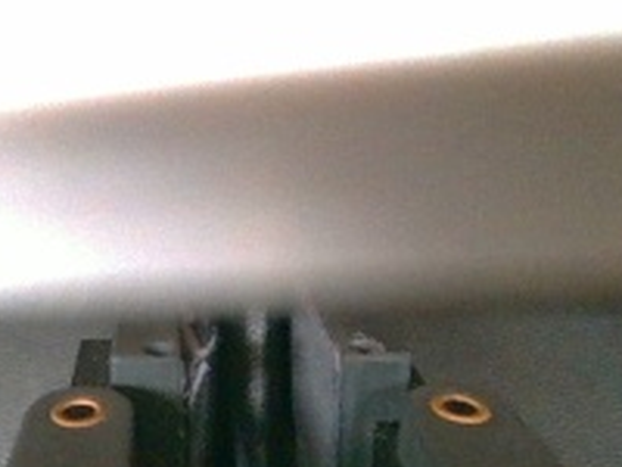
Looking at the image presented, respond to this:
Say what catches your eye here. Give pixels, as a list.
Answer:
- lid (390, 141)

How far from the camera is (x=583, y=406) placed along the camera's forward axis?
0.135 m

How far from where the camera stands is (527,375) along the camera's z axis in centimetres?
13.5

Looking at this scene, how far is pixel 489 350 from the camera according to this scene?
0.136 meters

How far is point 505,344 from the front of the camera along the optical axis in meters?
0.137

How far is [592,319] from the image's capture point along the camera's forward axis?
5.58 inches
